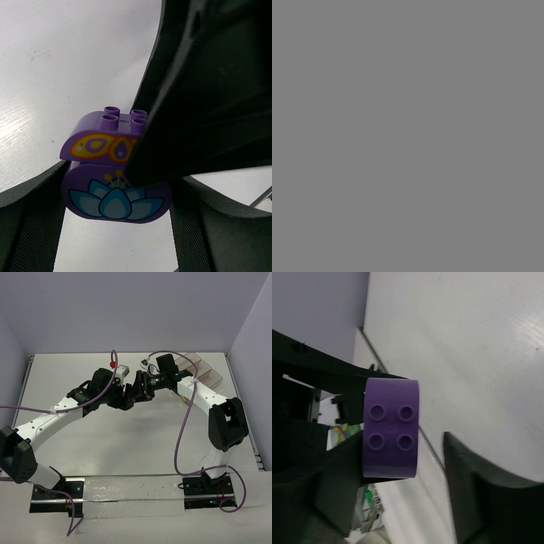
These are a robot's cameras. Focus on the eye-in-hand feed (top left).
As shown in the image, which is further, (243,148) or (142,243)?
(142,243)

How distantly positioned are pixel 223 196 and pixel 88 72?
0.854 ft

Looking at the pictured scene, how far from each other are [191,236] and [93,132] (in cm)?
6.2

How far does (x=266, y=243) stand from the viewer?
47 mm

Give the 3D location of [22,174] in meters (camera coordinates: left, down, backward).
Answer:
(0.148, 0.050, -0.281)

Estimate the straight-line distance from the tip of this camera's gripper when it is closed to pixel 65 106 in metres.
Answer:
0.177

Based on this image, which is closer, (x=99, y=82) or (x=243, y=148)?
(x=243, y=148)

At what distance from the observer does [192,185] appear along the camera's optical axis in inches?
3.93

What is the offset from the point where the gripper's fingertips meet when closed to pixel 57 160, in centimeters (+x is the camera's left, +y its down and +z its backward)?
(9.4, 1.4, -14.5)

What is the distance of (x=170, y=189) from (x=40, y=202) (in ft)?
0.205

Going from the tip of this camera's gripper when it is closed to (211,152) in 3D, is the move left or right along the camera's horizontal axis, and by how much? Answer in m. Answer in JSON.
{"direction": "right", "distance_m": 0.044}

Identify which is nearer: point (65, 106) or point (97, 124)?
point (97, 124)

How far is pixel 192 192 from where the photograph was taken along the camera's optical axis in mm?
91

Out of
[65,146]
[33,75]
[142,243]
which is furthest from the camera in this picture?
[142,243]

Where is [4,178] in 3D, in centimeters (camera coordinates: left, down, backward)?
(16.8, 5.4, -27.4)

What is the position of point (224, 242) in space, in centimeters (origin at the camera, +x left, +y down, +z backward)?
(-2.4, 2.8, -6.0)

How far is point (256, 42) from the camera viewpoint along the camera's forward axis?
0.235 ft

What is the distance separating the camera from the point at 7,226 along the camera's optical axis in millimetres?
68

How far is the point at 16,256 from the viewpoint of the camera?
0.244 ft

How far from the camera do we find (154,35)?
13.00 inches

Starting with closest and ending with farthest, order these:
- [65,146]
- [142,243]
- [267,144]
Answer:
[267,144]
[65,146]
[142,243]

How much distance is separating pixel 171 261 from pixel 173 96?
35.1 centimetres

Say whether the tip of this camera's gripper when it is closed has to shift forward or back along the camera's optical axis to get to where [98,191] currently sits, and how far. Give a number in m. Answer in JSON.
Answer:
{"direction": "back", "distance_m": 0.034}

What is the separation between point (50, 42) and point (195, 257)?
11.60 inches

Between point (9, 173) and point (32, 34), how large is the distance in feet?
0.594

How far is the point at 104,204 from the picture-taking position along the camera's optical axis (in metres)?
0.118

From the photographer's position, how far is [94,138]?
0.105 meters
